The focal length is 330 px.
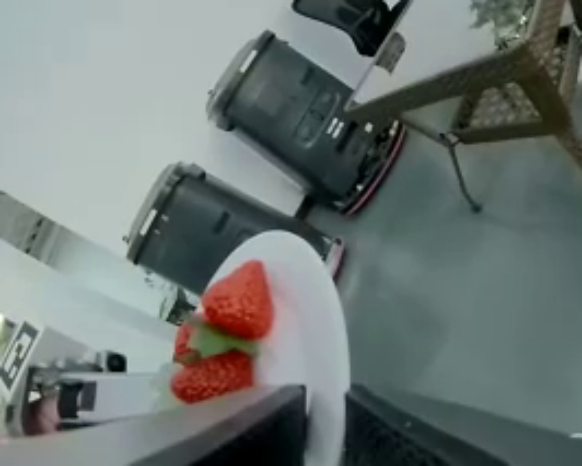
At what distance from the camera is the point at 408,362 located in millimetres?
1135

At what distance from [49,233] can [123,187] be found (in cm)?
271.2

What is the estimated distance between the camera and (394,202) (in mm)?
1672

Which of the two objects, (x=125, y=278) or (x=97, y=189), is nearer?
(x=97, y=189)

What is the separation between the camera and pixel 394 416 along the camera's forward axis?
0.079m

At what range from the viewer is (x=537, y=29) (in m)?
0.404

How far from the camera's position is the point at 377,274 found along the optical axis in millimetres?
1532

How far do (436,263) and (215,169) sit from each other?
1.586m

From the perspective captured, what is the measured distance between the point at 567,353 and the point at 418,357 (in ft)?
1.734

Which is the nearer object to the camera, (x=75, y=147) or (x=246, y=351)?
(x=246, y=351)

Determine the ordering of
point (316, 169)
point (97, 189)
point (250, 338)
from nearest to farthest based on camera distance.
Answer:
point (250, 338) → point (316, 169) → point (97, 189)

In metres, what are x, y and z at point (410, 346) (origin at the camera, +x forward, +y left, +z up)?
(1.161, -0.446, -0.435)

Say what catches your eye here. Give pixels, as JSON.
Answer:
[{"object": "plate", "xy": [307, 338]}]

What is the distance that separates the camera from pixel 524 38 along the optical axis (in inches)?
16.06

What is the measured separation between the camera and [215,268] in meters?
1.661

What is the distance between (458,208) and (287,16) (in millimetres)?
1810

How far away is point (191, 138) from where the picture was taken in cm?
216.6

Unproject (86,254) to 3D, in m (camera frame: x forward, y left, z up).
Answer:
(3.737, 2.475, -0.260)
